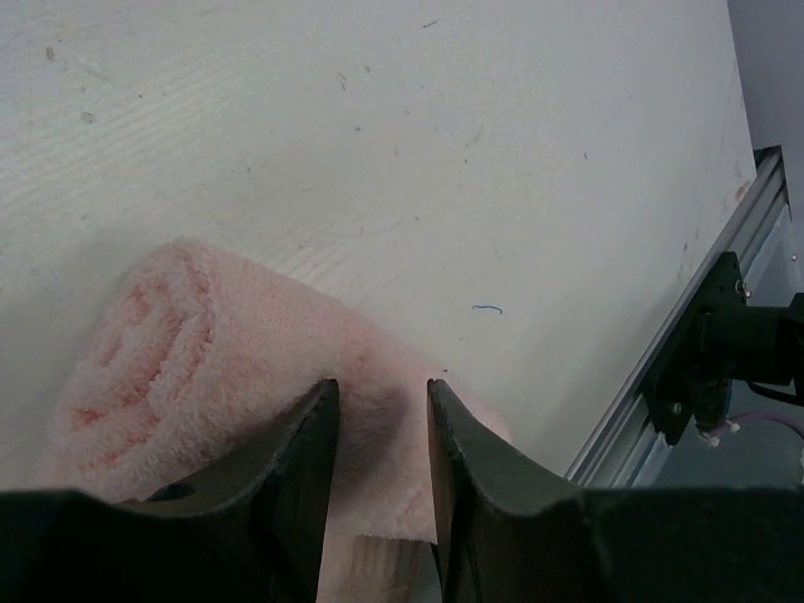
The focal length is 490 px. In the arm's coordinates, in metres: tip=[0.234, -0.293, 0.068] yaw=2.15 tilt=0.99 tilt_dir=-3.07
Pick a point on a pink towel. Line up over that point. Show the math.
Pink towel: pixel (210, 339)
Going straight down, the gripper lands at: (378, 385)
Error right in the picture ~ -0.046 m
Error up in the picture ~ 0.015 m
Picture right, in the arm's axes = (cos(yaw), sin(yaw)) = (cos(2.15), sin(2.15)) = (-0.547, 0.837)
Picture up, in the arm's axes = (-sin(yaw), cos(yaw)) = (-0.837, -0.547)
Move = error right * picture right + error up * picture up = -0.046 * (-0.547, 0.837) + 0.015 * (-0.837, -0.547) = (0.013, -0.047) m
Target = tip + move = (0.234, -0.293) + (0.013, -0.047) = (0.247, -0.340) m
Length of the move = sqrt(0.013**2 + (-0.047)**2) = 0.049 m
Already lined up (within 0.02 m)? 0.049 >= 0.02, so no
